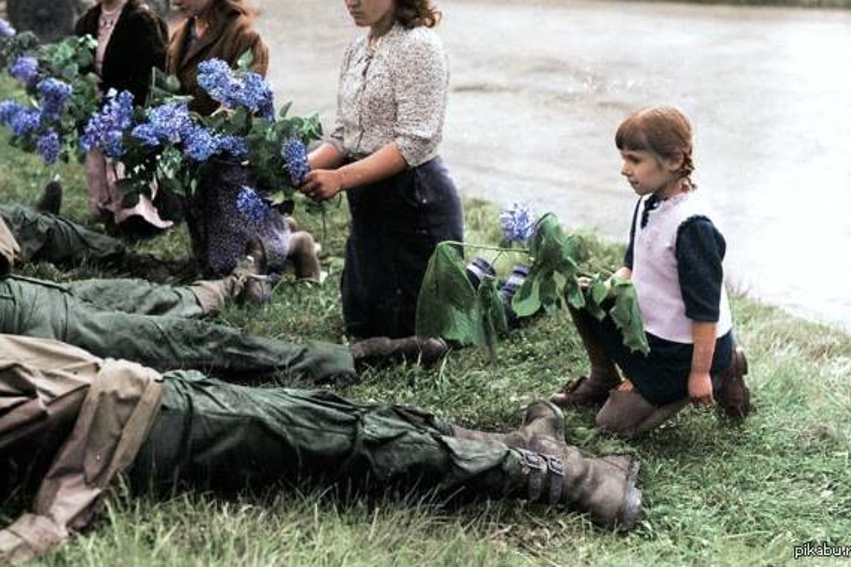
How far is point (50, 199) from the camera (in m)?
4.855
